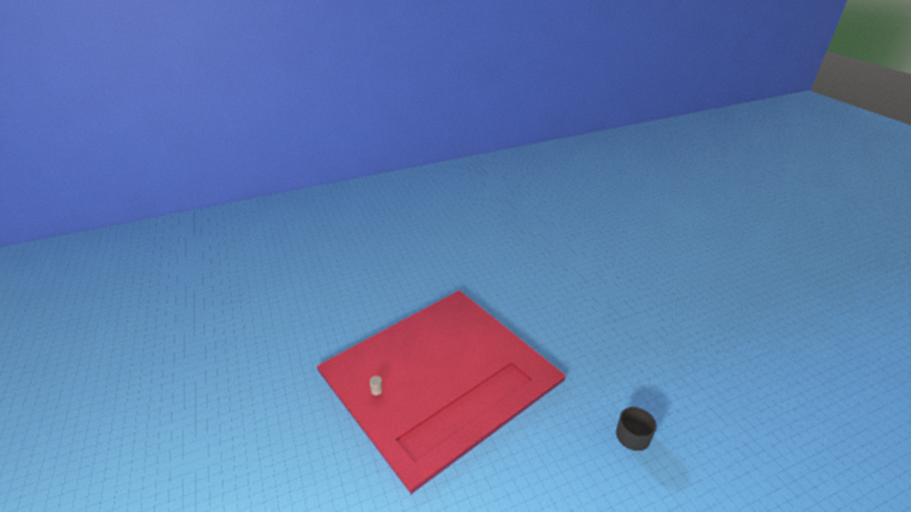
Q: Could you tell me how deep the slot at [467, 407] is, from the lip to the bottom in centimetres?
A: approx. 0.4 cm
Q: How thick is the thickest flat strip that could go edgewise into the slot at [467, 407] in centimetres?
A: approx. 3.3 cm
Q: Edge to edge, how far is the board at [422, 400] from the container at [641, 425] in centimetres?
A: approx. 7.4 cm
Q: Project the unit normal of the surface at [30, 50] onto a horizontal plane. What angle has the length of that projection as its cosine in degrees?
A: approx. 0°
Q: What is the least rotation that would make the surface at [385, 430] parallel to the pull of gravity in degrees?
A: approx. 90°
